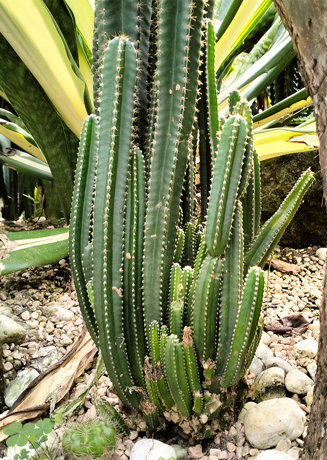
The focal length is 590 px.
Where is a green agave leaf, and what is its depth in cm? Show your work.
Pixel: (258, 70)
Edge pixels: (219, 107), (292, 44)
Apparent size = sqrt((292 - 219)**2 + (107 - 44)**2) = 96 px
Real size ~ 24.3 cm
Distance = focal length * real size / apparent size = 590 * 24.3 / 96 = 149.3 cm
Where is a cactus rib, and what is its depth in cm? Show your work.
Pixel: (113, 208)
Edge pixels: (115, 39), (118, 394)
Apparent size = sqrt((118 - 115)**2 + (394 - 39)**2) = 355 px
Real size ~ 53.2 cm
Distance = focal length * real size / apparent size = 590 * 53.2 / 355 = 88.4 cm
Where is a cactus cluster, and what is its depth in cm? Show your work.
Pixel: (89, 439)
Edge pixels: (62, 443), (114, 436)
Apparent size = sqrt((114 - 62)**2 + (443 - 436)**2) = 52 px
Real size ~ 8.1 cm
Distance = focal length * real size / apparent size = 590 * 8.1 / 52 = 91.9 cm
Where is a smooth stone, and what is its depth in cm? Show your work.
Pixel: (274, 422)
Edge pixels: (244, 432), (303, 412)
Apparent size = sqrt((303 - 244)**2 + (432 - 412)**2) = 62 px
Real size ~ 9.7 cm
Distance = focal length * real size / apparent size = 590 * 9.7 / 62 = 92.3 cm
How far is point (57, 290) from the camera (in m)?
1.342
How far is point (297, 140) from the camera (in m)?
1.275
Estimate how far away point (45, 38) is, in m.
1.132
